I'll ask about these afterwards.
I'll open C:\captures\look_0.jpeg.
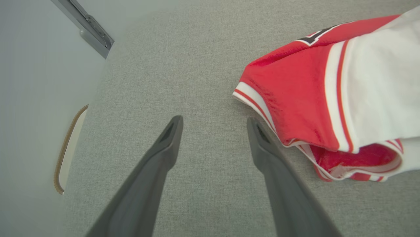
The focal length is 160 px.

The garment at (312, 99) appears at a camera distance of 6 inches.
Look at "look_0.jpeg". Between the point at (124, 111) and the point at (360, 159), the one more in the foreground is the point at (360, 159).
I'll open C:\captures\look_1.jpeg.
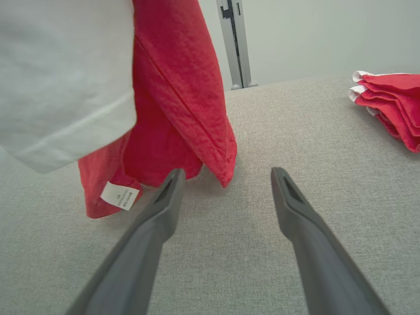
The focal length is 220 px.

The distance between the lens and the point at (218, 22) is 29 inches.
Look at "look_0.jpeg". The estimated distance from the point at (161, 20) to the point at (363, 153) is 15 inches.
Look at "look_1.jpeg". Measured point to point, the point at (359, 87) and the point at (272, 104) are 5 inches apart.
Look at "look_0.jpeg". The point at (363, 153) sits 5 inches from the camera.
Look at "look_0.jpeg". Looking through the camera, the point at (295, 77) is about 6 inches away.
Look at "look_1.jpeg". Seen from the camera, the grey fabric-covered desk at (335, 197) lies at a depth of 9 inches.
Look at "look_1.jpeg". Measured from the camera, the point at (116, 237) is 10 inches away.
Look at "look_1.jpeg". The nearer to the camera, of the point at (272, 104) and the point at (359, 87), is the point at (359, 87).
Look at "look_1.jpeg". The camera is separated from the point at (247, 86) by 34 inches.
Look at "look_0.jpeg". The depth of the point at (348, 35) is 6 inches.
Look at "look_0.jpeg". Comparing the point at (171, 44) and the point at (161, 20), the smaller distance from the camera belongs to the point at (171, 44).
